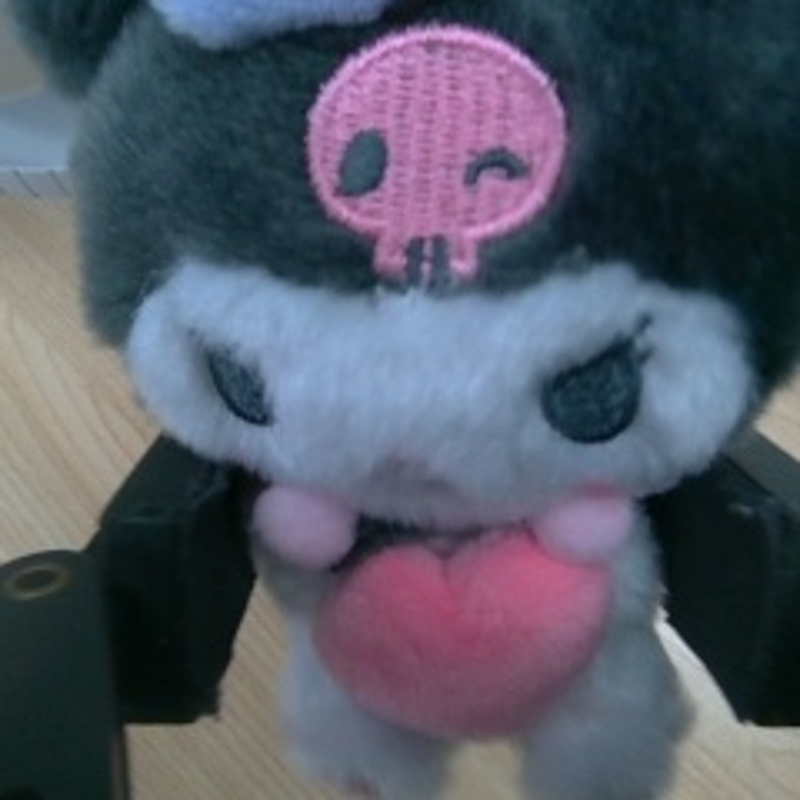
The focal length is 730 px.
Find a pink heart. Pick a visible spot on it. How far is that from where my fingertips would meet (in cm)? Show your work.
Where the fingertips would meet: pixel (439, 441), depth ≈ 11.2 cm
Pink heart: pixel (495, 658), depth ≈ 7.0 cm
Forward = object depth − fingertip depth = 7.0 − 11.2 = -4.2 cm
Right of the fingertips ≈ 0.2 cm
Down from the fingertips ≈ 1.8 cm
Straight-line distance = √(forward² + right² + down²) = √((-4.2)² + 0.2² + 1.8²) = 4.6 cm
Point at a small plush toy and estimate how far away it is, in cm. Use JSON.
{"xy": [425, 365], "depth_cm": 6.6}
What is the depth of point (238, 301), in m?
0.07
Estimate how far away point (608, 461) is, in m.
0.07
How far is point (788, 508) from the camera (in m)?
0.07
